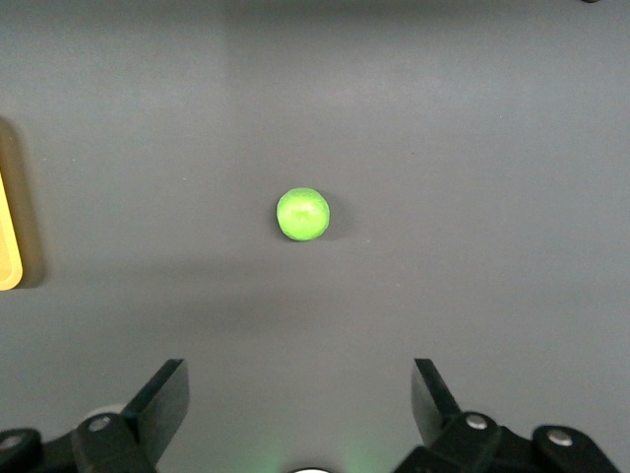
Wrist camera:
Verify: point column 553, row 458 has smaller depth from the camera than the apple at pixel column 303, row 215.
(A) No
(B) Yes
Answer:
B
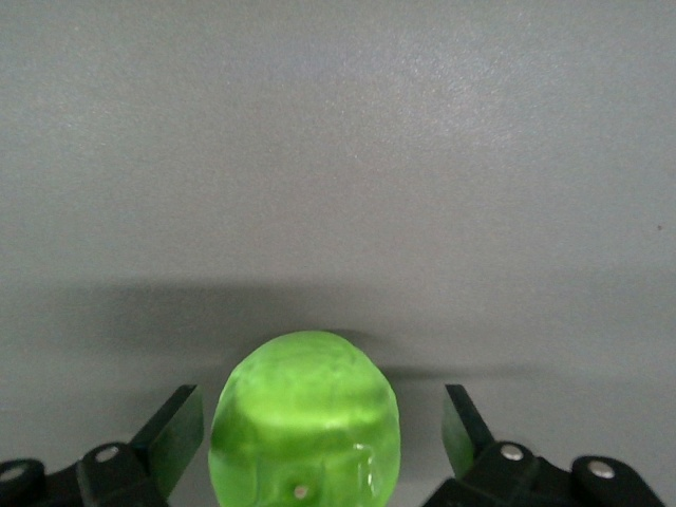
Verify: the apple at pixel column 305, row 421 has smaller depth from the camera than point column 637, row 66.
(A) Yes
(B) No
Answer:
A
